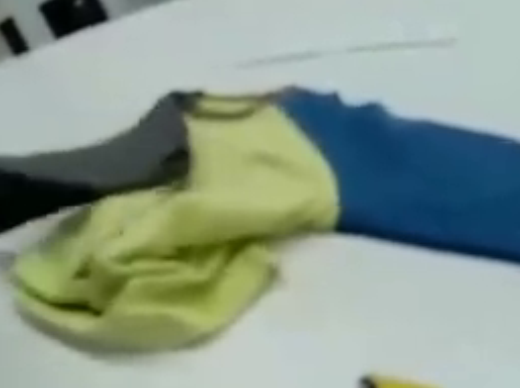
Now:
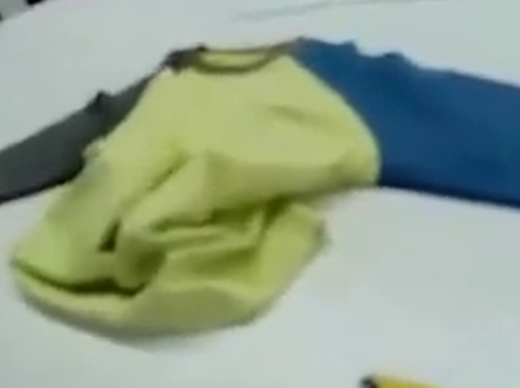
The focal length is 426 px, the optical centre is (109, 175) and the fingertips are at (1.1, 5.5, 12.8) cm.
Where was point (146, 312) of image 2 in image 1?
[106, 330]
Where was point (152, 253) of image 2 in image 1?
[117, 281]
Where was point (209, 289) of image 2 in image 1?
[165, 315]
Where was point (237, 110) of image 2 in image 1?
[217, 155]
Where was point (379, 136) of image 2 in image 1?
[342, 184]
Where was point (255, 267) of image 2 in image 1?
[211, 299]
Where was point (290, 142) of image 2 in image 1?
[259, 187]
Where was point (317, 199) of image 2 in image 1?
[276, 241]
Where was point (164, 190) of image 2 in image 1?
[136, 226]
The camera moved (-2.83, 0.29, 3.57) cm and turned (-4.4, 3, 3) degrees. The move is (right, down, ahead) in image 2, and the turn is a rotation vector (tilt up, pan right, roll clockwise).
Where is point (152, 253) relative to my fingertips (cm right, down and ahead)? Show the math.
In image 1: (117, 281)
Lens distortion: small
With the camera's turn undone = (117, 281) rotated by (4.4, -3, -3) degrees = (99, 247)
Shift in x = 99 - 152 = -53 px
Pixels from centre = 99 - 109 = -10 px
Depth = (focal length × move right - pixels from centre × move ahead) / shift = (426 × (-2.83) - (-10) × 3.57) / (-53) = (-1205.58 - (-35.7)) / (-53) = -1169.88 / (-53) = 22.1 cm
Right of the camera = (x - centre x) × depth / focal length = (152 - 109) × 22.1 / 426 = 2.2 cm
Down from the camera = (y - centre y) × depth / focal length = (253 - 175) × 22.1 / 426 = 4.0 cm
From the fingertips = (right, down, depth) - fingertips = (2.2, 4.0, 22.1) - (1.1, 5.5, 12.8) = (1.1, -1.5, 9.3) cm
Between the fingers? no
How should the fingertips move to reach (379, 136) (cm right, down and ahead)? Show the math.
In image 1: (342, 184)
Lens distortion: too large to triangulate
Depth by eye ≈ 24.7 cm
Right of the camera ≈ 18.4 cm
Down from the camera ≈ -2.7 cm
From the fingertips = (right, down, depth) - fingertips = (18.4, -2.7, 24.7) - (1.1, 5.5, 12.8) = (17.3, -8.2, 11.9) cm
Between the fingers? no
